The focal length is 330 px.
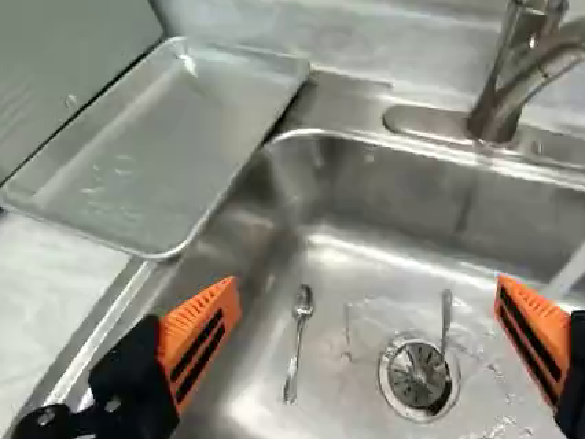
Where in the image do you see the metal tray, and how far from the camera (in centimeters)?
(166, 148), 43.5 centimeters

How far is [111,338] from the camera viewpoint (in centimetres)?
32.6

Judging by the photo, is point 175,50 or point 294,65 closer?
point 294,65

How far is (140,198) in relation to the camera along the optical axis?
40.0cm

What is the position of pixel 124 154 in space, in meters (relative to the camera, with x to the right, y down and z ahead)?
(-0.197, -0.079, 0.443)

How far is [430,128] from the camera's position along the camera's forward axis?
1.230ft

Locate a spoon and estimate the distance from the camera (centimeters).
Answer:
(298,342), 49.1 centimeters

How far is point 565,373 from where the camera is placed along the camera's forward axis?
0.329ft

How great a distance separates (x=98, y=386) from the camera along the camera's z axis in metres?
0.12

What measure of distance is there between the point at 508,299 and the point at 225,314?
145mm

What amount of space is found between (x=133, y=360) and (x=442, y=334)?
441 millimetres

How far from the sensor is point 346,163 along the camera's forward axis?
1.426ft

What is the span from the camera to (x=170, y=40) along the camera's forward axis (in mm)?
523

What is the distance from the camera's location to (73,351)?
32.5 cm

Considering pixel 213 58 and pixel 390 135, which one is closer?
pixel 390 135

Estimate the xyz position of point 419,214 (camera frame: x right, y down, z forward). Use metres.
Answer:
(0.180, -0.006, 0.442)

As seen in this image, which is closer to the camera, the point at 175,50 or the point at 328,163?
the point at 328,163

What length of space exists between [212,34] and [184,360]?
51.3cm

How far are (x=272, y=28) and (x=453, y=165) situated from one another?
0.32 metres
